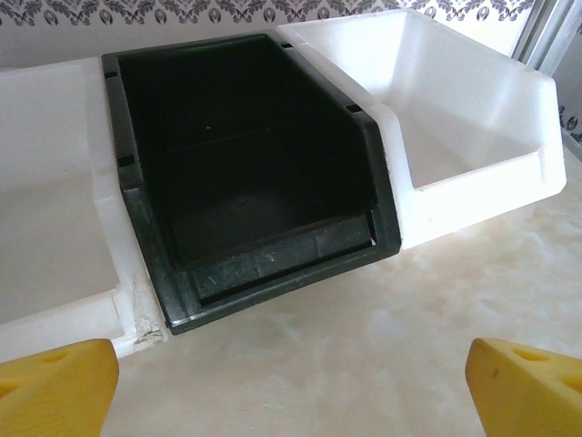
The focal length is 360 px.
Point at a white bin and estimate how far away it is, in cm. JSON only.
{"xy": [466, 117], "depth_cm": 26.4}
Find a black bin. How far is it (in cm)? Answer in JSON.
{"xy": [255, 184], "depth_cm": 25.7}
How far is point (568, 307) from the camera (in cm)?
19.4
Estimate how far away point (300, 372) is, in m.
0.17
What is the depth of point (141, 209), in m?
0.14
